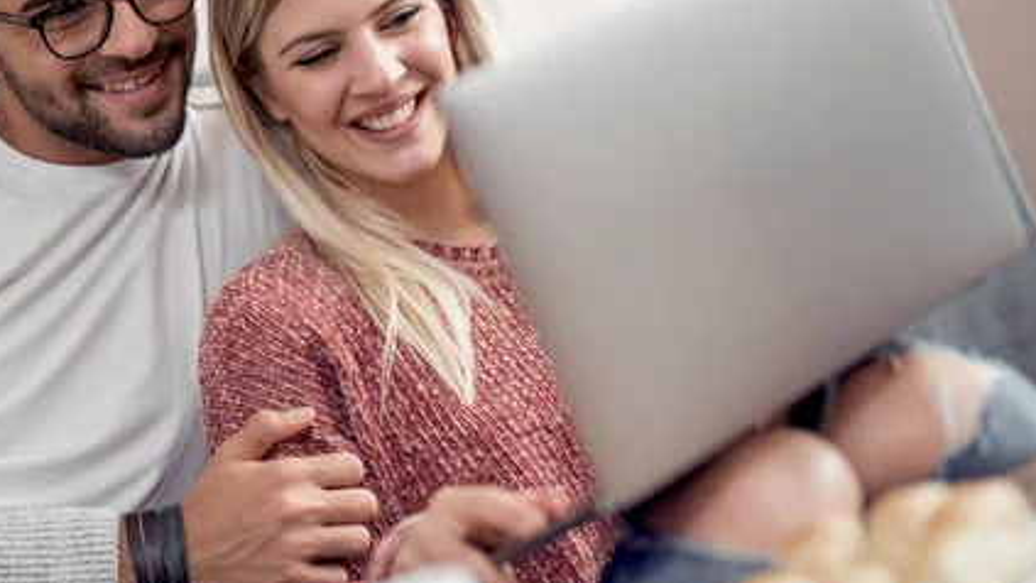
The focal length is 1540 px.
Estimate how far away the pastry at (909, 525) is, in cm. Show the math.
Edge pixels: (930, 481), (876, 561)
Physical size ≈ 4.7 cm
Size in pixels = √((930 − 876)² + (561 − 481)²) = 97 px
Depth = focal length × physical size / size in pixels = 1540 × 4.7 / 97 = 74.6 cm
